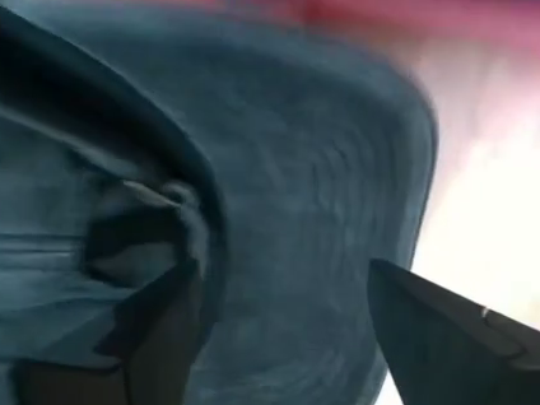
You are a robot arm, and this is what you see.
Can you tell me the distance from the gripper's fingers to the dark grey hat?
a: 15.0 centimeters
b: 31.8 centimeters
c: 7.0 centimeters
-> c
